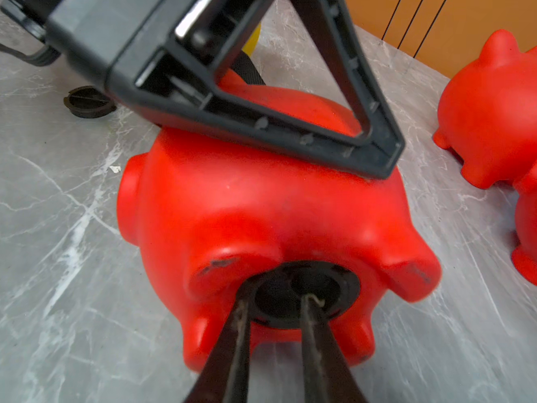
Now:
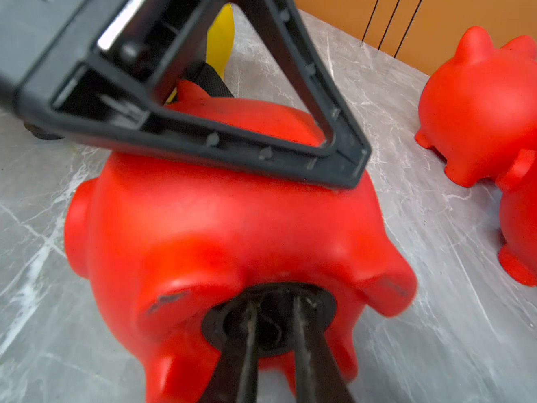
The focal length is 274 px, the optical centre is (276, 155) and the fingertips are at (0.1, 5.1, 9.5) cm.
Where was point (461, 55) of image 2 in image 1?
[485, 58]
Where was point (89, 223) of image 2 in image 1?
[140, 193]
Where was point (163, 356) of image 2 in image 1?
[200, 317]
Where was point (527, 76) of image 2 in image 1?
out of view
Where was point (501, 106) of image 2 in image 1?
[523, 110]
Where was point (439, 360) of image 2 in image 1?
[450, 347]
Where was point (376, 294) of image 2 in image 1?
[401, 279]
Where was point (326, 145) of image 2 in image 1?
[363, 136]
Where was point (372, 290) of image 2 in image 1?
[397, 275]
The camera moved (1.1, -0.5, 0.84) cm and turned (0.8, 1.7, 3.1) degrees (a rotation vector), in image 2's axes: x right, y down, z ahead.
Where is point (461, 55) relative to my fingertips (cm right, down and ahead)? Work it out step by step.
In image 1: (485, 58)
Lens distortion: small
Without the rotation = (485, 58) rotated by (-0.8, -1.7, -3.1) degrees = (466, 54)
Disparity in x = 466 - 461 = 5 px, too small to triangulate
Estimated depth ≈ 24.5 cm
Right of the camera ≈ 16.6 cm
Down from the camera ≈ -8.3 cm
Offset = (right, down, depth) - fingertips = (16.6, -8.3, 24.5) - (0.1, 5.1, 9.5) = (16.5, -13.4, 15.0) cm
Between the fingers? no
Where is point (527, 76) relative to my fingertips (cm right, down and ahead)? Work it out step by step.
In image 1: out of view, so can't triangulate
Estimated depth ≈ 21.8 cm
Right of the camera ≈ 20.1 cm
Down from the camera ≈ -5.9 cm
Offset = (right, down, depth) - fingertips = (20.1, -5.9, 21.8) - (0.1, 5.1, 9.5) = (20.0, -11.0, 12.3) cm
Between the fingers? no
